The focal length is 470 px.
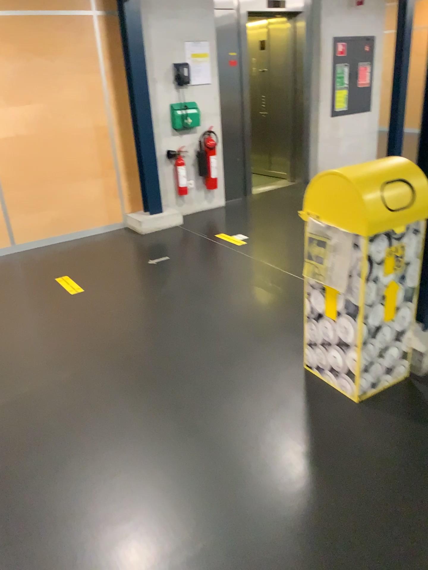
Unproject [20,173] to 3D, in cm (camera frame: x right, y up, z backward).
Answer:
(-181, 99, -443)

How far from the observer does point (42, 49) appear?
4227 mm

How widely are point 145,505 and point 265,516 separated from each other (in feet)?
1.47

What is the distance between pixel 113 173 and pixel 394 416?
3814mm

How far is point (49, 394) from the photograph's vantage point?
96.4 inches

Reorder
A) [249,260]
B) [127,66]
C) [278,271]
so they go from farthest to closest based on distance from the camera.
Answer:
[127,66] → [249,260] → [278,271]

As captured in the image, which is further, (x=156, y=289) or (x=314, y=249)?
(x=156, y=289)

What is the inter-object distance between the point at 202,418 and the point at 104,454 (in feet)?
1.51

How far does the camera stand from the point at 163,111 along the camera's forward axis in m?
4.95

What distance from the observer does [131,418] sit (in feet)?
7.31

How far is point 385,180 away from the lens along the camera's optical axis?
198cm

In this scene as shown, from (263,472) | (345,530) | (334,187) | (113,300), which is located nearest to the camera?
(345,530)

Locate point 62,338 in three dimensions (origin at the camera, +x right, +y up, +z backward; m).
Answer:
(-0.95, -0.38, -2.98)

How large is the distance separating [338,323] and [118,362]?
4.12 feet

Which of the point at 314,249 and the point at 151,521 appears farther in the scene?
the point at 314,249

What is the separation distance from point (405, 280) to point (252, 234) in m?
2.54

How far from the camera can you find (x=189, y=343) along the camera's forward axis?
112 inches

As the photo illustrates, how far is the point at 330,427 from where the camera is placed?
2.09 metres

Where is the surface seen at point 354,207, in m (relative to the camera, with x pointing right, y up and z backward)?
(0.58, 0.29, -1.93)

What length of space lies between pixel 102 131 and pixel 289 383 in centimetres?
345

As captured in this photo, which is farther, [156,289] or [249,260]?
[249,260]

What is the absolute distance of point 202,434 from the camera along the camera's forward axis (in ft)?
6.86

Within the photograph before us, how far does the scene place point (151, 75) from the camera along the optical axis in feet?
15.7
